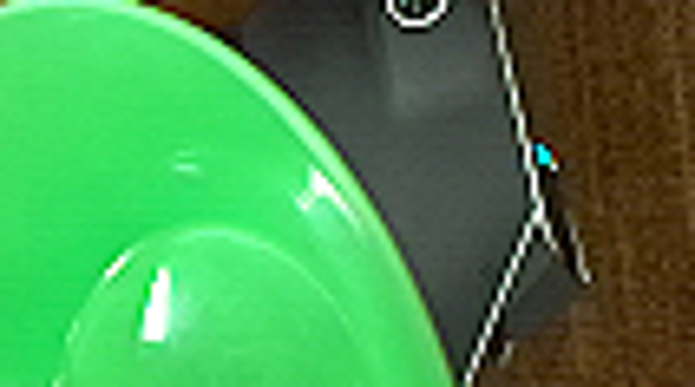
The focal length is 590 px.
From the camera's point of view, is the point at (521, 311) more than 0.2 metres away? yes
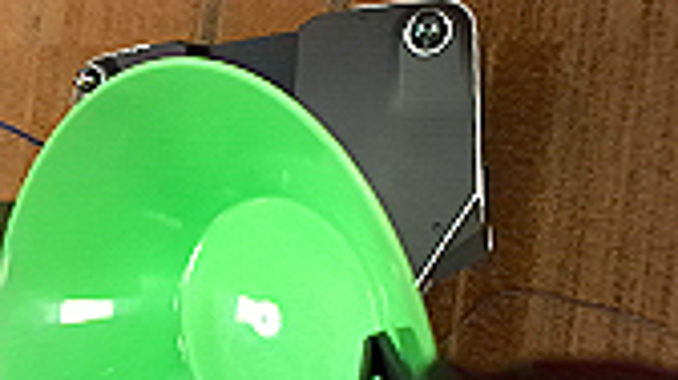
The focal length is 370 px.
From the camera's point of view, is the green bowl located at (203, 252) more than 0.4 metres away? no
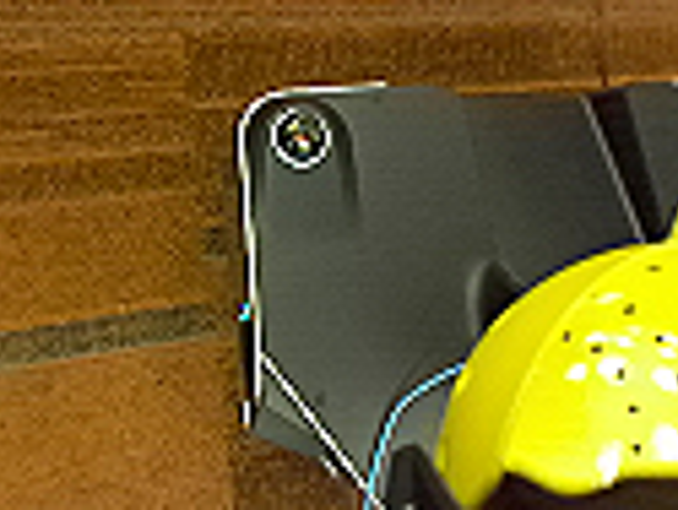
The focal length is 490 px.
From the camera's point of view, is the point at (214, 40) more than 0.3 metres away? yes
